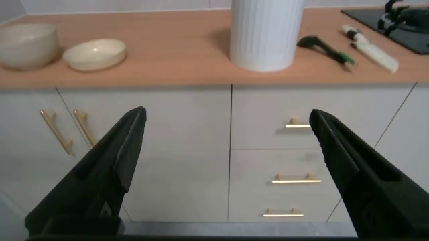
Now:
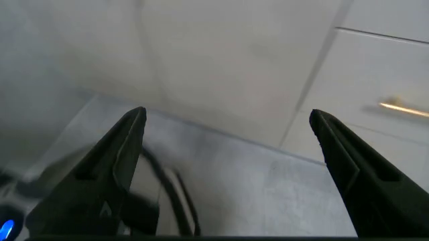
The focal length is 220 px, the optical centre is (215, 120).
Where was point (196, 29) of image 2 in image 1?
[147, 162]
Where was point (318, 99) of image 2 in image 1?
[239, 184]
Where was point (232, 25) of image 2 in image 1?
[171, 158]
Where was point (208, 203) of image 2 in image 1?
out of view
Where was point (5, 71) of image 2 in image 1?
out of view
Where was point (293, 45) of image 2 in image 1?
[212, 162]
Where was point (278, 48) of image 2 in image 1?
[204, 164]
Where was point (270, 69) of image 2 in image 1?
[203, 175]
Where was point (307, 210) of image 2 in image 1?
out of view
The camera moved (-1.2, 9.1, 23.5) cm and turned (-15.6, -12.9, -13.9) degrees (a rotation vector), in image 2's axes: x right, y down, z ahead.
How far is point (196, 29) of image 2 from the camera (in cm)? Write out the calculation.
Match in image 1: (147, 162)
Lens distortion: small
Without the rotation = (147, 162) rotated by (15.6, 12.9, 13.9) degrees = (198, 91)
Parallax in y = 91 − 29 = 62 px
Pixels from centre = 91 − 120 = -29 px
Depth = (focal length × move down − pixels from centre × move ahead) ÷ parallax = (220 × 9.1 − (-29) × 23.5) ÷ 62 = (2002 − (-681.5)) ÷ 62 = 2683.5 ÷ 62 = 43.3 cm
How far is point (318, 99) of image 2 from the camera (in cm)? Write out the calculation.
Match in image 1: (239, 184)
Lens distortion: small
Without the rotation = (239, 184) rotated by (15.6, 12.9, 13.9) degrees = (280, 134)
Parallax in x = 280 − 318 = -38 px
Pixels from centre = 280 − 215 = 65 px
Depth = (focal length × move right − pixels from centre × move ahead) ÷ parallax = (220 × (-1.2) − 65 × 23.5) ÷ (-38) = (-264 − 1527.5) ÷ (-38) = -1791.5 ÷ (-38) = 47.1 cm
